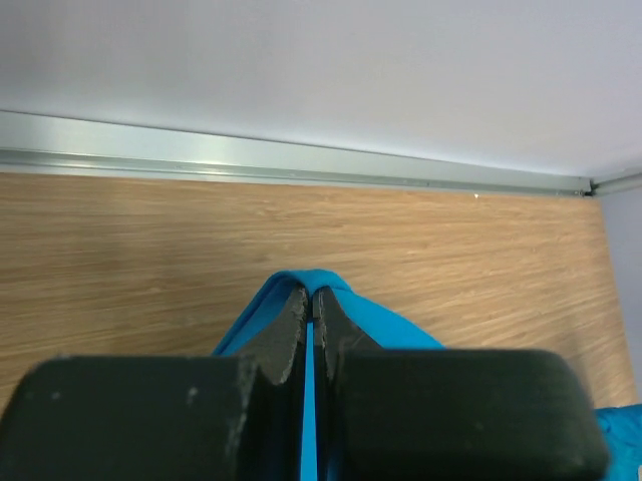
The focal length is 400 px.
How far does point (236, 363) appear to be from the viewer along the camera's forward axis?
3.4cm

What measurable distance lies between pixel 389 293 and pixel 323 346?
24.5 centimetres

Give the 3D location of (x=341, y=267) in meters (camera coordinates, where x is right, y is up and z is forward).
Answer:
(0.015, -0.019, 0.300)

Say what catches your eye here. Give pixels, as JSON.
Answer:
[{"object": "blue cloth", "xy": [331, 286]}]

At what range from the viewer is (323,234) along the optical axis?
0.970 ft

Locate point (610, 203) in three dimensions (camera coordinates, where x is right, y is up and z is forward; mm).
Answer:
(481, 65, 650)

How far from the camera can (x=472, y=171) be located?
1.412ft

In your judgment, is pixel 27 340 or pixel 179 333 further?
pixel 179 333

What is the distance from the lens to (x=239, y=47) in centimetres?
18.4

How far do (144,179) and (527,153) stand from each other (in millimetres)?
396

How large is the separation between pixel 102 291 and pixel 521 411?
8.65 inches

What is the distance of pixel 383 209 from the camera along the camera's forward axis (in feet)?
1.101

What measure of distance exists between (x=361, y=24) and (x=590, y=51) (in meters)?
0.151

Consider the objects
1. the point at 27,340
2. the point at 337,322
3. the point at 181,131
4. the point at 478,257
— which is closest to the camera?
the point at 337,322

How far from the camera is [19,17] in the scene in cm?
14.9

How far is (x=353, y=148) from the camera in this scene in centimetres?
33.7

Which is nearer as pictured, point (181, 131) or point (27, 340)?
point (27, 340)

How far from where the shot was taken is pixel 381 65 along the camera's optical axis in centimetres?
21.7
